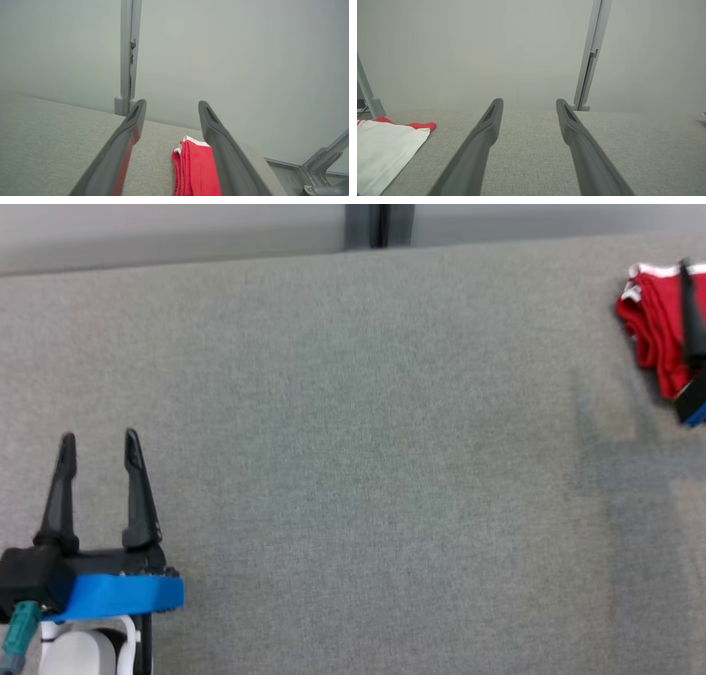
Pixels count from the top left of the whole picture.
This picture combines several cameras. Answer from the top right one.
Along the camera's viewing axis, the spot at pixel 449,45 is 0.552m out.
Seen from the camera, the white garment seen at 380,149 lies at a depth of 0.202m.
Between the spot at pixel 383,10 and the spot at pixel 519,137, the greater distance from the camera belongs to the spot at pixel 383,10.
Seen from the camera, of the spot at pixel 617,24 and the spot at pixel 539,150 the further one is the spot at pixel 617,24.
The vector from the spot at pixel 645,107 to the white garment seen at 380,149 has a length of 0.945m.
The estimated depth of the spot at pixel 629,85 from the camera is 0.638m.
The camera sees the spot at pixel 645,107 at a depth of 0.693m.
